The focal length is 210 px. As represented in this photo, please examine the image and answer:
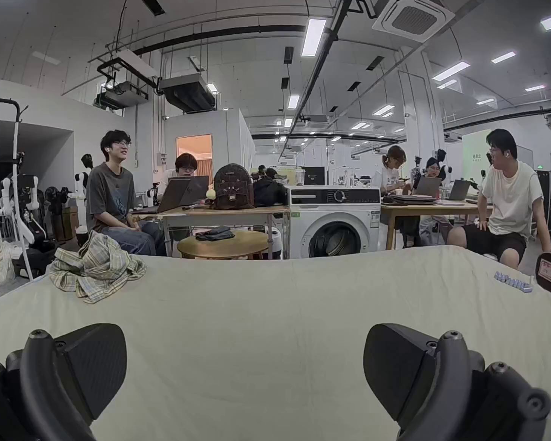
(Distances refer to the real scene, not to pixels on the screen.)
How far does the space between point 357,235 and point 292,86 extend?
6.884 m

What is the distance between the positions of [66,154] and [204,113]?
3.913 metres

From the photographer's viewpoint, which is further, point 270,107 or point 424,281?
point 270,107

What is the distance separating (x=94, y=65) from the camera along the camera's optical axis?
112.27 inches

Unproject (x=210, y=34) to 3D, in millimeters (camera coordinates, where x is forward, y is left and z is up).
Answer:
(2749, 994, 3311)

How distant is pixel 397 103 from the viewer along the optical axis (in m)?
5.725

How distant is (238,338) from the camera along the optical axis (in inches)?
15.21

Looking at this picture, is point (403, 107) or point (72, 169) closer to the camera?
point (72, 169)

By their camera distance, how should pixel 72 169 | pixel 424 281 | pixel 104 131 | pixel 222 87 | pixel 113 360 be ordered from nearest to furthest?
pixel 113 360
pixel 424 281
pixel 72 169
pixel 104 131
pixel 222 87

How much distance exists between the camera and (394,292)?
0.554 meters

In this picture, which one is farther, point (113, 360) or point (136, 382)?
point (136, 382)

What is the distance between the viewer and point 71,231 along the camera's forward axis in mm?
2876

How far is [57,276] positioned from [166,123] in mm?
6287

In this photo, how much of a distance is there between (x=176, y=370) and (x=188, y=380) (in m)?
0.034

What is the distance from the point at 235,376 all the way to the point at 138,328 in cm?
25.1

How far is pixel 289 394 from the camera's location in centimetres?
25.4

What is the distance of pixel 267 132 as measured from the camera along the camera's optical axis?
7365 mm

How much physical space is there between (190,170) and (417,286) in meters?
1.849

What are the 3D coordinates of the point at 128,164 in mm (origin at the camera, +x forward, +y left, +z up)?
(4773, 3939, 1554)

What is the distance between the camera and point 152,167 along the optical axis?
16.546ft

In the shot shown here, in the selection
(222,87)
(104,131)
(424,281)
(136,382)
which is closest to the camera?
(136,382)

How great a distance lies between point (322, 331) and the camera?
412 mm

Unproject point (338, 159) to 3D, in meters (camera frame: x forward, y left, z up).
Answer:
(7.338, -2.283, 2.168)
